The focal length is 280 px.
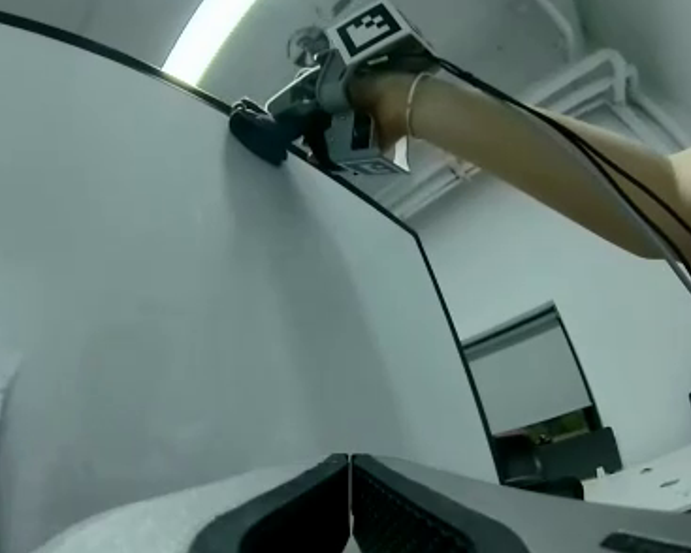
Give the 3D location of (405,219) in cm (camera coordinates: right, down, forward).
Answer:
(46.4, -45.2, 219.5)

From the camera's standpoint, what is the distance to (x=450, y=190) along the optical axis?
219.4 cm

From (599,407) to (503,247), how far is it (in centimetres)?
116.7

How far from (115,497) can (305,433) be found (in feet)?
0.373

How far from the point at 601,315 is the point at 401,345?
1704 millimetres

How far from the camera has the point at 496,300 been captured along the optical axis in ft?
5.739

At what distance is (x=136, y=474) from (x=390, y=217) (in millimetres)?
523

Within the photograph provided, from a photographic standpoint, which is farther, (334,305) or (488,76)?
(488,76)

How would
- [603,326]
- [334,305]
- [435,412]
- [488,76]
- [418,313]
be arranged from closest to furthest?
[334,305] → [435,412] → [418,313] → [603,326] → [488,76]

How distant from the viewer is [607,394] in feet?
3.744

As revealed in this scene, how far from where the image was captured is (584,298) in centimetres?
138.2

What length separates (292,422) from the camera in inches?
6.38

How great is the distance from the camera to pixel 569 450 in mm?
1064

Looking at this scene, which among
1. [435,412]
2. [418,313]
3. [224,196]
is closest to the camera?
[224,196]

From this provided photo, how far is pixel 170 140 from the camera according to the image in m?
0.216

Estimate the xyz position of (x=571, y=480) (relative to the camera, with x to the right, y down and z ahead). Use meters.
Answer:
(0.767, 0.653, 0.643)

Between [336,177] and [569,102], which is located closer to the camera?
[336,177]

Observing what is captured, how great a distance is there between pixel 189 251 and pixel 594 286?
1957 millimetres

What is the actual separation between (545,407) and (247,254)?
2.000 m

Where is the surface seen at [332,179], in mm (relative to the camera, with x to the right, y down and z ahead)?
(-20, -146, 424)

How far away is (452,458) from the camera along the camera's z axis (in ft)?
0.920

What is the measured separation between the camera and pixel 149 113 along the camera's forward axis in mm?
212

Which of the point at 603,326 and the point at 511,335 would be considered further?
the point at 511,335
